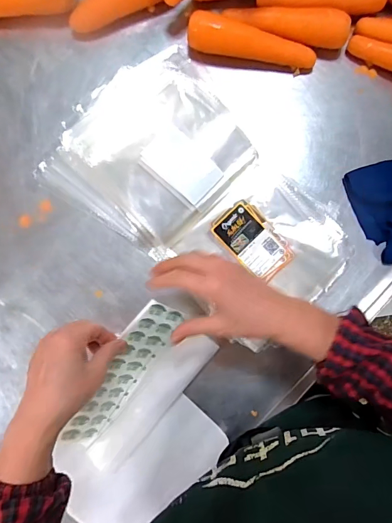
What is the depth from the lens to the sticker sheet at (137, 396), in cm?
48.6
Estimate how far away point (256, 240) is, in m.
0.537
